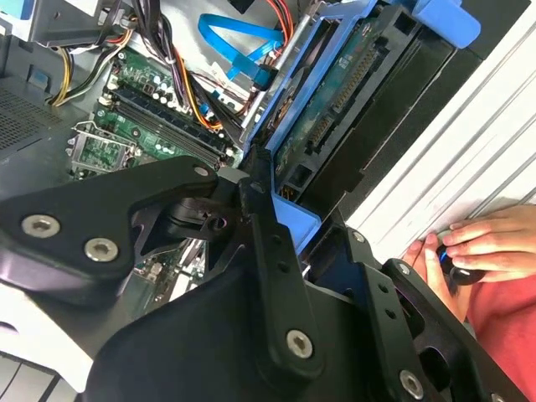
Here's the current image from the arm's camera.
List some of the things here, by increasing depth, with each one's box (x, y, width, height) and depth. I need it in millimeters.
- bundled power cable: [236, 0, 58, 116], 259 mm
- bundled power cable: [48, 48, 26, 58], 330 mm
- bundled power cable: [51, 30, 82, 76], 352 mm
- green motherboard: [66, 49, 175, 269], 379 mm

